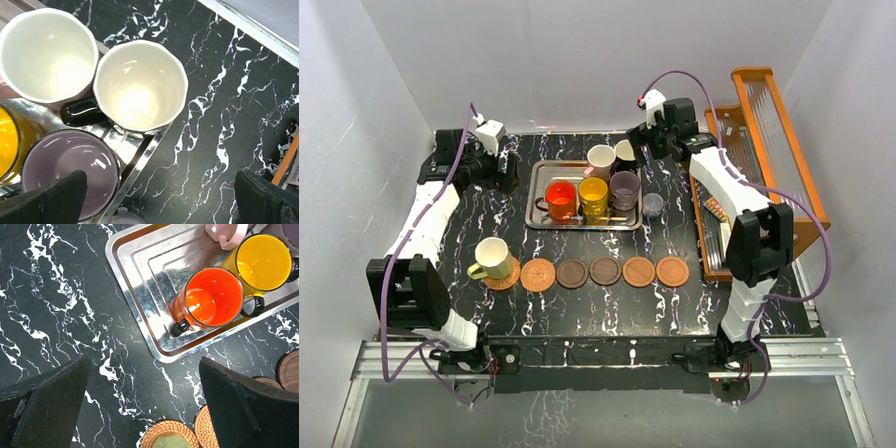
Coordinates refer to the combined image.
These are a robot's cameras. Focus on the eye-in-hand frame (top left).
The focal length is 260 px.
the wooden rack @ (291,149) forward separation from the jaw tips along the approach axis: 12.6 centimetres
side offset from the fingertips to the wooden rack @ (291,149): right by 16.7 centimetres
